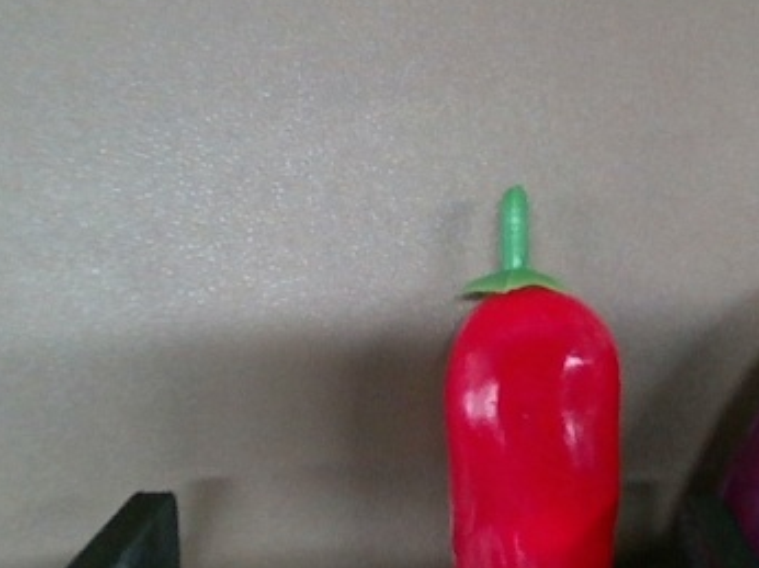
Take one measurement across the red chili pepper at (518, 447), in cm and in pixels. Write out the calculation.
Real size ~ 3.1 cm
Opposite edges: (446, 447), (619, 447)
Apparent size = 619 - 446 = 173 px
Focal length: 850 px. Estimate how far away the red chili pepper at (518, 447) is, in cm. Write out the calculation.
Depth = focal length * real size / apparent size = 850 * 3.1 / 173 = 15.2 cm
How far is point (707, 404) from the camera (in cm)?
17.8
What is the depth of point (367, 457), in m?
0.166
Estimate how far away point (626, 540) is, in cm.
17.3
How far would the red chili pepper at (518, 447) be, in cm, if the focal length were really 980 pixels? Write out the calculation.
Depth = focal length * real size / apparent size = 980 * 3.1 / 173 = 17.6 cm
